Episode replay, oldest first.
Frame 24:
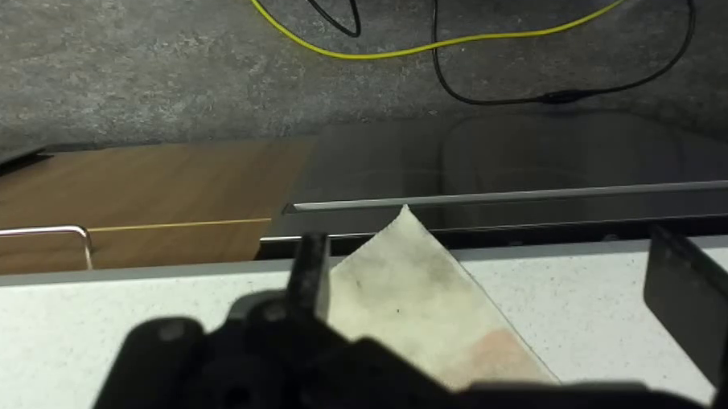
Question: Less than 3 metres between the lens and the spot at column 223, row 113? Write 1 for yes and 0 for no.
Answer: 1

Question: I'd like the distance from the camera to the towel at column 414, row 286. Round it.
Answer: It's 0.5 metres away.

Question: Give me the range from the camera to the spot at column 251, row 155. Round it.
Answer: Depth: 1.1 metres.

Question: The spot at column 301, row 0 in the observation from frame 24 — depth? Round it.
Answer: 1.3 metres, roughly.

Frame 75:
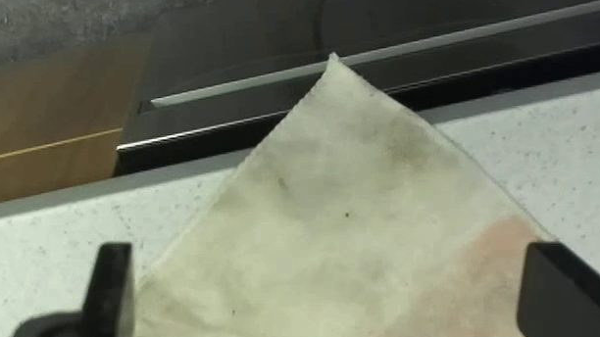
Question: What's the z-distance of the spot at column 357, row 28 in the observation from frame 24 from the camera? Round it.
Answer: Estimated at 1.3 metres.

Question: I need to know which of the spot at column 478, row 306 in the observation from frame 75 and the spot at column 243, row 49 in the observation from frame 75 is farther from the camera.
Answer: the spot at column 243, row 49 in the observation from frame 75

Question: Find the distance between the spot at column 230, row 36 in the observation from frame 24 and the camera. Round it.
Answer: 1.3 metres from the camera.

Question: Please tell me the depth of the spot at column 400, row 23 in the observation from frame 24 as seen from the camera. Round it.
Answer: Roughly 1.3 metres.

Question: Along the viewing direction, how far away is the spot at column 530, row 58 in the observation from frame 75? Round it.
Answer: Around 0.4 metres.

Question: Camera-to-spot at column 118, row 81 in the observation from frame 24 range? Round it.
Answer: 1.4 metres from the camera.

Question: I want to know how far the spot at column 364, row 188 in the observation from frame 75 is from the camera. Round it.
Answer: That's 0.4 metres.

